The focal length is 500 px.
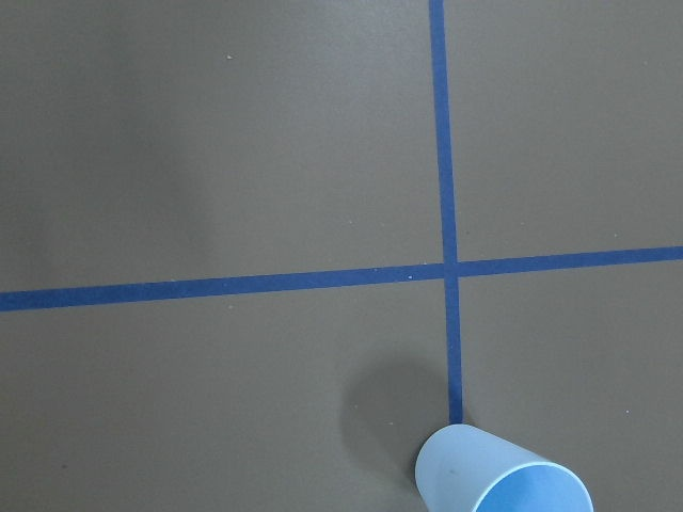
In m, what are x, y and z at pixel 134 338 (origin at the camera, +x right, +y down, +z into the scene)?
(-0.114, 0.044, 0.273)

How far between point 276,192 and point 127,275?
0.09 m

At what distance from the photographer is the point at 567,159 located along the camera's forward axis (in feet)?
1.11

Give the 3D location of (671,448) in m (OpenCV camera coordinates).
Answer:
(0.252, 0.146, 0.376)

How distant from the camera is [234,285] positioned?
0.936 feet

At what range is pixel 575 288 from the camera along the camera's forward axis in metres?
0.35

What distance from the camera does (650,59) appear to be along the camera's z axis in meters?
0.35

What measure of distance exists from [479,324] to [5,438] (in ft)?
0.92

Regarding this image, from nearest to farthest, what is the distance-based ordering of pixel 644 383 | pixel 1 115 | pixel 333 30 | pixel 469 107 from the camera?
1. pixel 1 115
2. pixel 333 30
3. pixel 469 107
4. pixel 644 383

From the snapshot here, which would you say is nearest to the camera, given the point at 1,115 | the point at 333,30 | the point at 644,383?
the point at 1,115

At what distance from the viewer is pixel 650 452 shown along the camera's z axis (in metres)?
0.37

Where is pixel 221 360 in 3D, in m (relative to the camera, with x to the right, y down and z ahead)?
(-0.069, 0.059, 0.285)

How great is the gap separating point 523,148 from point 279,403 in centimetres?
22.8

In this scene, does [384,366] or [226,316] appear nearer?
[226,316]

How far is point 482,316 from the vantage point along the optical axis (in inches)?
12.92

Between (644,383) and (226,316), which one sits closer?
(226,316)

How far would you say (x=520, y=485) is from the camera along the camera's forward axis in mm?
302

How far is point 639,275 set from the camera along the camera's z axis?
0.36 metres

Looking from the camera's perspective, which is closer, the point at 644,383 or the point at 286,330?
the point at 286,330

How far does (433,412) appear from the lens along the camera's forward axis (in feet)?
1.06

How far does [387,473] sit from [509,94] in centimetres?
25.8

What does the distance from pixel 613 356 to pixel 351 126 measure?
9.83 inches

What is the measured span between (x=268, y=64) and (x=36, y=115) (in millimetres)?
125
